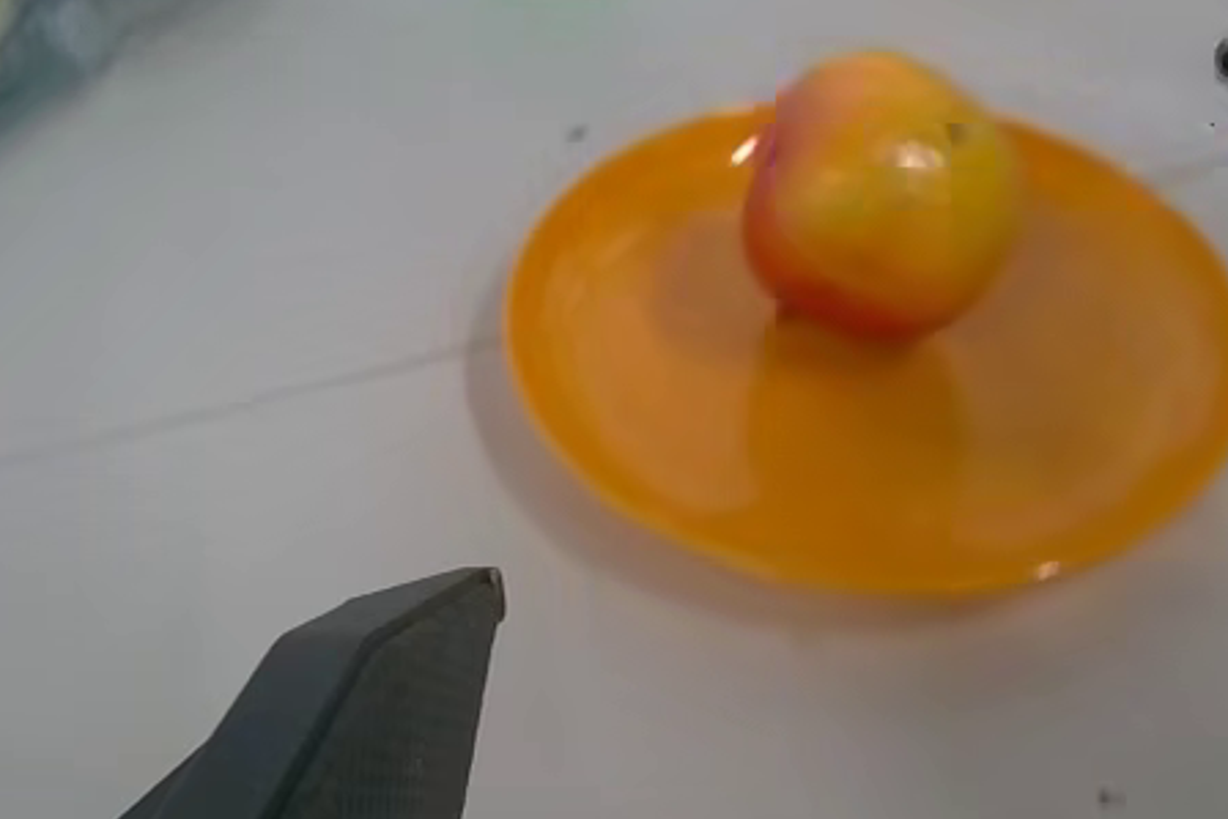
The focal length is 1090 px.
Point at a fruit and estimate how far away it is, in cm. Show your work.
Location: (881, 187)
Endpoints: (754, 151), (1012, 245)
Apparent span = √((1012 - 754)² + (245 - 151)²) = 275 px
Physical span ≈ 7.0 cm
Distance from the camera = focal length × physical span / apparent span = 1090 × 7.0 / 275 = 27.7 cm
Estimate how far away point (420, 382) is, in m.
0.29
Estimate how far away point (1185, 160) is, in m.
0.37
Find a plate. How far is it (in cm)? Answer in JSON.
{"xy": [1106, 450], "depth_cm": 27.4}
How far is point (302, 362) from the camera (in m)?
0.30
